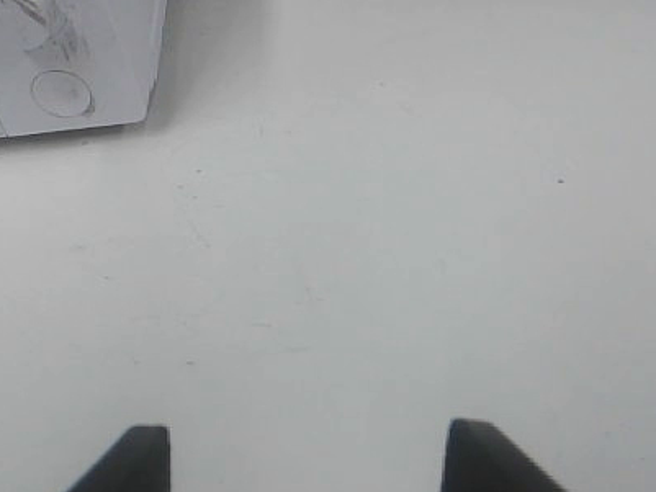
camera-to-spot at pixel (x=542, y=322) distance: 41.7 cm
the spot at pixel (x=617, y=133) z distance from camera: 50.2 cm
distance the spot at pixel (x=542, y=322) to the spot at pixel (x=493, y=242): 5.8 cm
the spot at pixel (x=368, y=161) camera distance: 50.7 cm
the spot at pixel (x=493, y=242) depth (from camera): 45.4 cm
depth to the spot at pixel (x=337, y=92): 55.4 cm
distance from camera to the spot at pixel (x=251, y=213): 48.6 cm
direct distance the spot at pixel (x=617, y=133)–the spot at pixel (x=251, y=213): 22.5 cm
